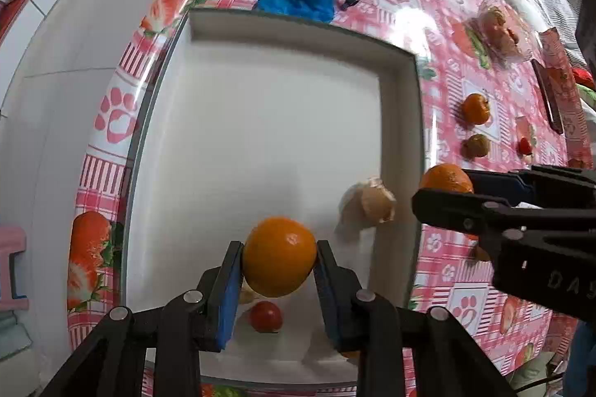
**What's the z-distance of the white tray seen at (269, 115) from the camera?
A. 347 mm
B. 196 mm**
B

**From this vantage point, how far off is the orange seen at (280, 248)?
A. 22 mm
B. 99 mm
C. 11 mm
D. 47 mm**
B

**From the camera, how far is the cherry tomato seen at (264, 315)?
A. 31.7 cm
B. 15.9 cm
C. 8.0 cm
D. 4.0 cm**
B

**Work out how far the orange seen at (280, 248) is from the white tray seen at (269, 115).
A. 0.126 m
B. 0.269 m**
A

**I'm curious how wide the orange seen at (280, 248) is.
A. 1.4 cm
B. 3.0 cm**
B

